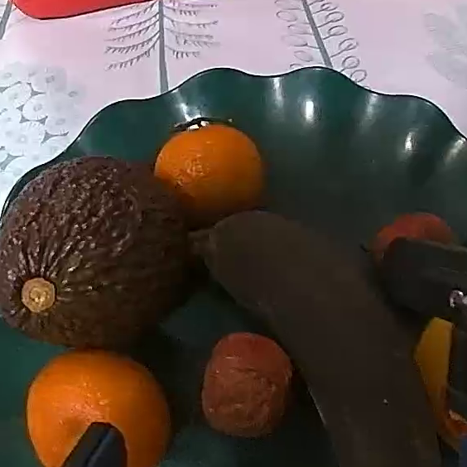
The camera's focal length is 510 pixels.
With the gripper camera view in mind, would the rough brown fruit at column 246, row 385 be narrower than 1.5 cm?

No

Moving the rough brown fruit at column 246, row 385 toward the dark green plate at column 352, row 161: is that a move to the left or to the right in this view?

right

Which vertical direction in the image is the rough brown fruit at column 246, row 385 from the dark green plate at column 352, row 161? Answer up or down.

down

